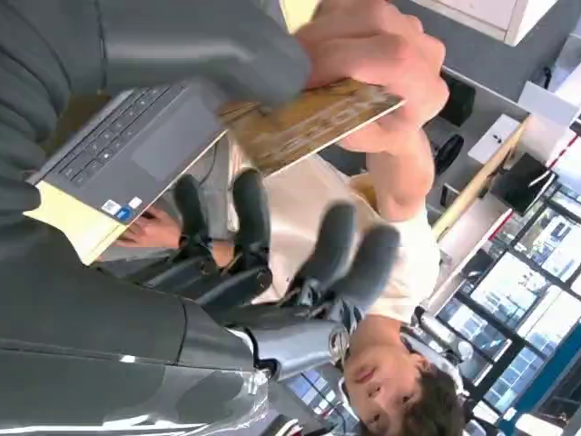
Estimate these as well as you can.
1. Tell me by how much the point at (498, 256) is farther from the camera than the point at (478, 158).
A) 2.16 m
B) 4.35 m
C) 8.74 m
A
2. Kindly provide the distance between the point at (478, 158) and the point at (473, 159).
0.04 m.
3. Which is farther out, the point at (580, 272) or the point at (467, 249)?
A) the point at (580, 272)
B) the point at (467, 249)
A
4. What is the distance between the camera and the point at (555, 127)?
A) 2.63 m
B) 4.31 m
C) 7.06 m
A
